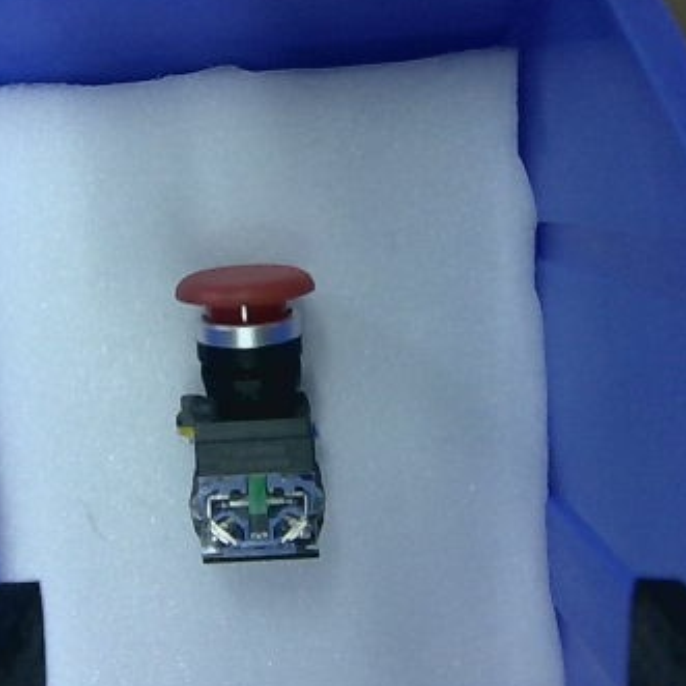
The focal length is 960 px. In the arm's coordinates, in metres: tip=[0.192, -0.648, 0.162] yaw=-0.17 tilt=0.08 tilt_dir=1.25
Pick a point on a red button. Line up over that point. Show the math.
Red button: pixel (239, 293)
Going straight down, the gripper lands at: (315, 454)
Error right in the image ≈ -0.020 m
Error up in the image ≈ 0.045 m
Image right, in the arm's axes = (cos(yaw), sin(yaw)) = (cos(-0.17), sin(-0.17)) = (0.986, -0.169)
Image up, in the arm's axes = (-sin(yaw), cos(yaw)) = (0.169, 0.986)
Move = error right × image right + error up × image up = -0.020 × (0.986, -0.169) + 0.045 × (0.169, 0.986) = (-0.012, 0.048) m
Target = tip + move = (0.192, -0.648) + (-0.012, 0.048) = (0.180, -0.600) m
Length of the move = √((-0.012)² + 0.048²) = 0.049 m
Lined up before the move (within 0.02 m)? 0.049 ≥ 0.02, so no
